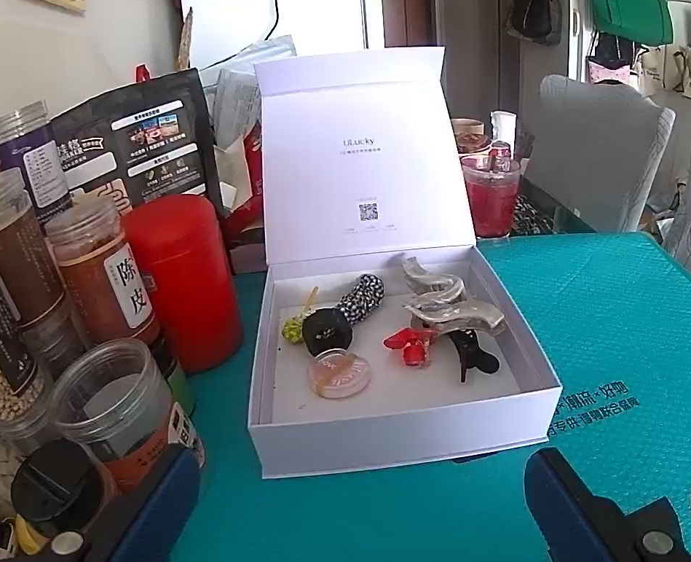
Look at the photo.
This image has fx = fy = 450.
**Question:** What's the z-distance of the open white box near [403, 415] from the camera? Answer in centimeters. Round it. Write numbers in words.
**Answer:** twenty-eight centimetres

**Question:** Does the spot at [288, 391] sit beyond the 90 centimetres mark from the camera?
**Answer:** no

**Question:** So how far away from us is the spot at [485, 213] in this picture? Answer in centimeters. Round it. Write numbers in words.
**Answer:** fifty-eight centimetres

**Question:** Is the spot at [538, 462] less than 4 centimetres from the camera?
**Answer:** no

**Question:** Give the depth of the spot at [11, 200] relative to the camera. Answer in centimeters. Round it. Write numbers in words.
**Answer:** twenty-three centimetres

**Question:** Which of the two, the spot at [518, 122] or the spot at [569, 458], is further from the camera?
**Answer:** the spot at [518, 122]

